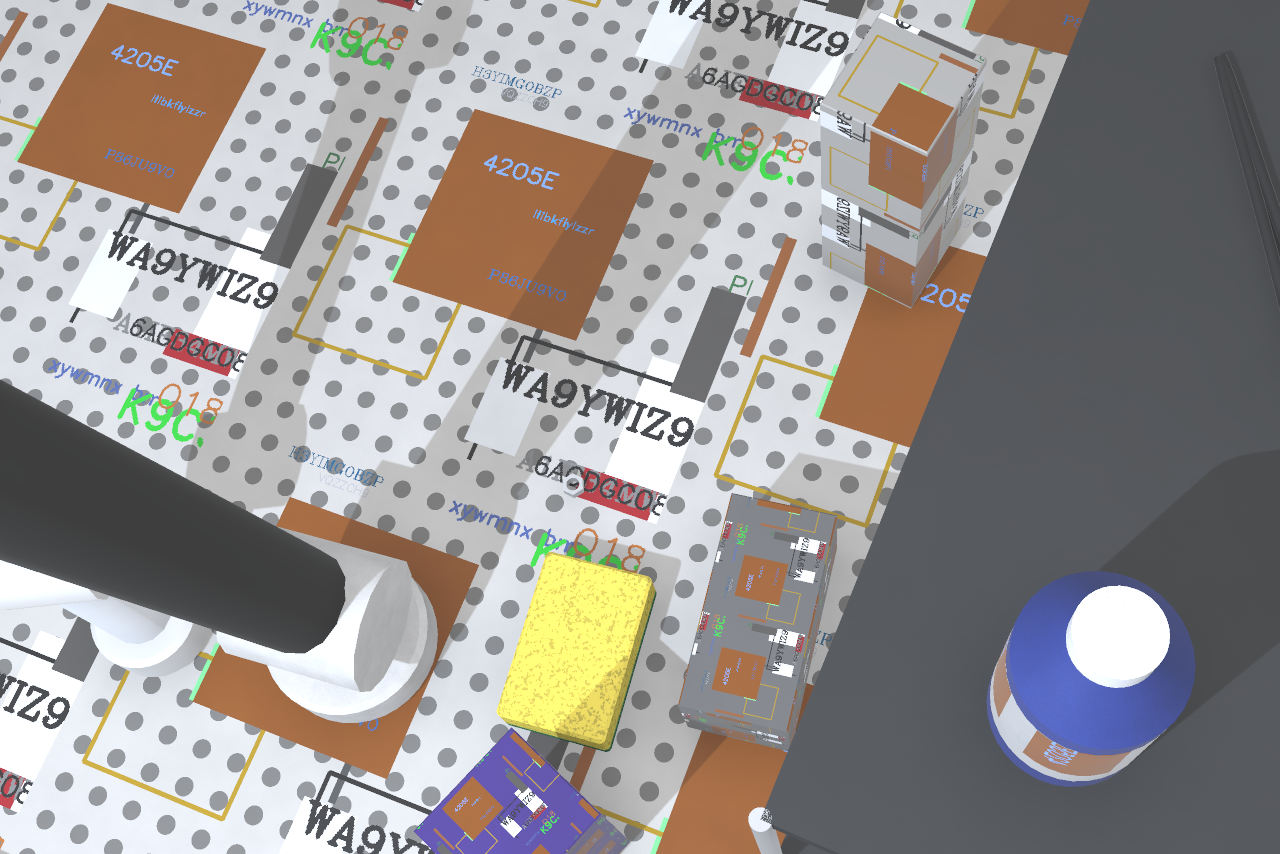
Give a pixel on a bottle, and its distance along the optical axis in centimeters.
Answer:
(1089, 678), 50.9 centimeters

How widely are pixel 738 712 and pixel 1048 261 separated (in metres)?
0.339

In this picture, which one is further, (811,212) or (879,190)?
(811,212)

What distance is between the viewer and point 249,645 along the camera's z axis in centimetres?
90.6

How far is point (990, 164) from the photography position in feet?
3.554

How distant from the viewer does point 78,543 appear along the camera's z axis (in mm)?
613

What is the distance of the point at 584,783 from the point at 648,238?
36.8 cm

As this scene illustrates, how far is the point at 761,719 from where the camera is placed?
89.8cm

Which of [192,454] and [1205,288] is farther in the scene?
[192,454]

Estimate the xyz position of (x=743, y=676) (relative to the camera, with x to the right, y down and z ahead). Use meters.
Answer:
(0.059, 0.141, 0.908)

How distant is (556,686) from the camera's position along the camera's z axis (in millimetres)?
957

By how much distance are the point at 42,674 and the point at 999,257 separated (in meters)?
0.680

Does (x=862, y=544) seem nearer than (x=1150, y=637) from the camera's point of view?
No

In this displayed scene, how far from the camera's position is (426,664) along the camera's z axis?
0.988 meters

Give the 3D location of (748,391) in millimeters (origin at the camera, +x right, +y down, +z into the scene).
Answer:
(71, -23, 1045)

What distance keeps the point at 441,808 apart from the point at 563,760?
144mm

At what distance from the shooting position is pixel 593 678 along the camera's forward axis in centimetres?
95.6

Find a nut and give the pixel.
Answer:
(569, 481)

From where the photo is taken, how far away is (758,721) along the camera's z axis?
0.898 meters
